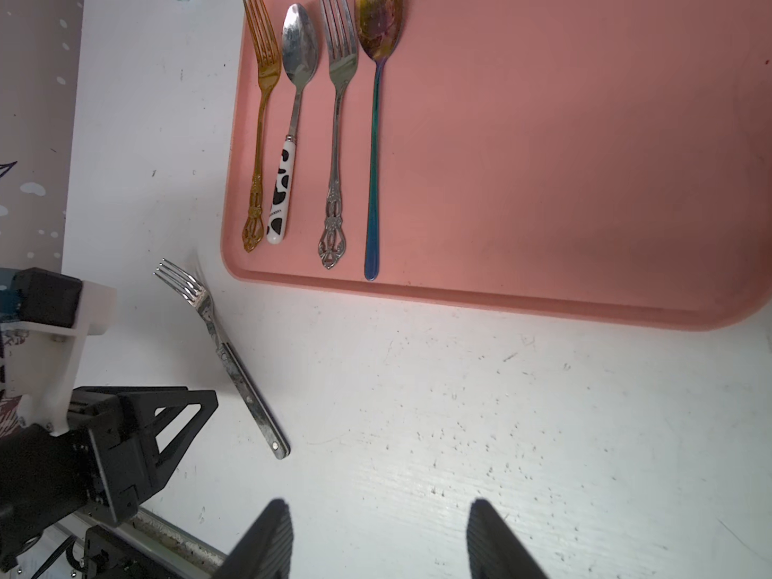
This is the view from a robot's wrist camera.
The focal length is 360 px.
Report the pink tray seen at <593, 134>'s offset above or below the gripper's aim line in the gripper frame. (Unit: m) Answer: Up by 0.083 m.
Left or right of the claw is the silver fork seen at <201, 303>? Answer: Left.
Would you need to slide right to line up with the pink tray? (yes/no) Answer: Yes.
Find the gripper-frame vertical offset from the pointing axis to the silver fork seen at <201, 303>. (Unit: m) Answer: Down by 0.062 m.
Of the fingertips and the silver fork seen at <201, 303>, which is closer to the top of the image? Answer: The silver fork seen at <201, 303>.
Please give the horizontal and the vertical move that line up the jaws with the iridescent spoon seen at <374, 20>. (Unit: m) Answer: Left by 0.005 m, then up by 0.152 m.
